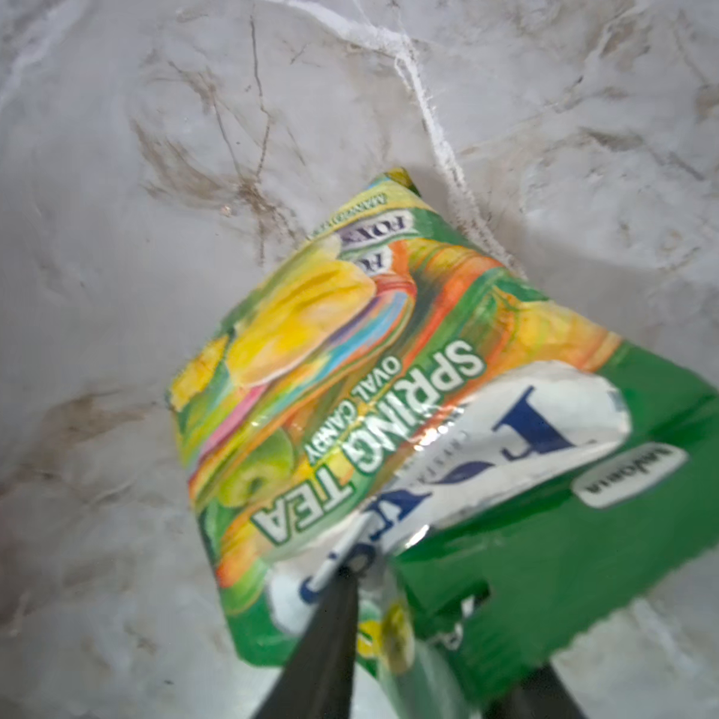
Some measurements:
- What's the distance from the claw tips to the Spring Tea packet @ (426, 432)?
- My estimate: 3.4 centimeters.
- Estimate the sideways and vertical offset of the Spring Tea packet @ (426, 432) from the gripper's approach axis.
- It's 0.4 centimeters to the right and 3.0 centimeters up.
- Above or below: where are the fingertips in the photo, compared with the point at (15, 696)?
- In the photo, the fingertips are above the point at (15, 696).
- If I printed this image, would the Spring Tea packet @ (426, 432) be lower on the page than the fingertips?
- No.
